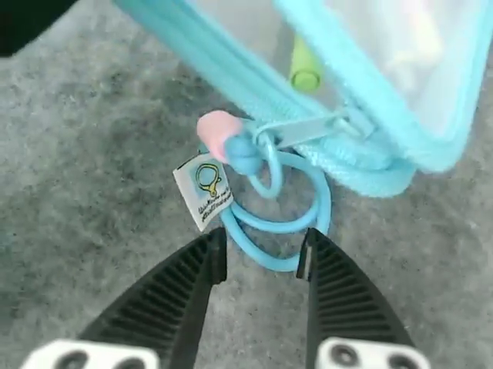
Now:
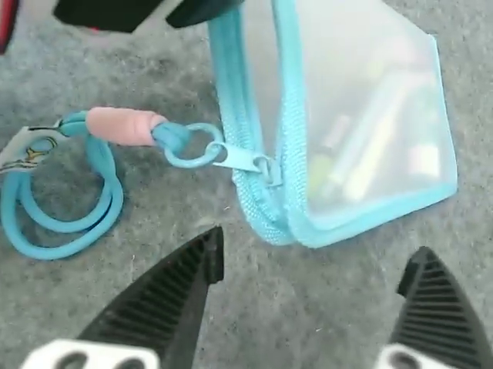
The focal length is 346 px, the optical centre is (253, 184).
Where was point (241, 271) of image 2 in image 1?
[284, 288]
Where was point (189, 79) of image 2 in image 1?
[146, 87]
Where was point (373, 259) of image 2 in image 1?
[450, 217]
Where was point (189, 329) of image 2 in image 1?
on the gripper
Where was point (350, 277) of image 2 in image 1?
[426, 250]
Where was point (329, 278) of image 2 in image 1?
[397, 260]
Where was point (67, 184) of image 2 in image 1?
[62, 257]
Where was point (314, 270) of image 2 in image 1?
[375, 256]
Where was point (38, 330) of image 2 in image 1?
out of view
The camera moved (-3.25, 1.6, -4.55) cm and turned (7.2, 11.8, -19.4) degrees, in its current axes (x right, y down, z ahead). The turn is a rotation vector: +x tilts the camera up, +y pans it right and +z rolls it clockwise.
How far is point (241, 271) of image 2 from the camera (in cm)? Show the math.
In image 1: (284, 288)
Lens distortion: small
Corrected for the turn = (284, 288) rotated by (-7.2, -11.8, 19.4) degrees = (167, 331)
Shift in x = 167 - 241 = -74 px
Pixels from centre = 167 - 253 = -86 px
Depth = (focal length × move right - pixels from centre × move ahead) / shift = (346 × (-3.25) - (-86) × (-4.55)) / (-74) = (-1124.5 - 391.3) / (-74) = -1515.8 / (-74) = 20.5 cm
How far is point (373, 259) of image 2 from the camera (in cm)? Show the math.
In image 1: (450, 217)
Lens distortion: small
Corrected for the turn = (450, 217) rotated by (-7.2, -11.8, 19.4) degrees = (343, 305)
Shift in y = 305 - 259 = 46 px
Pixels from centre = 305 - 184 = 121 px
Depth = (focal length × move down - pixels from centre × move ahead) / shift = (346 × 1.6 - 121 × (-4.55)) / 46 = (553.6 - (-550.55)) / 46 = 1104.15 / 46 = 24.0 cm
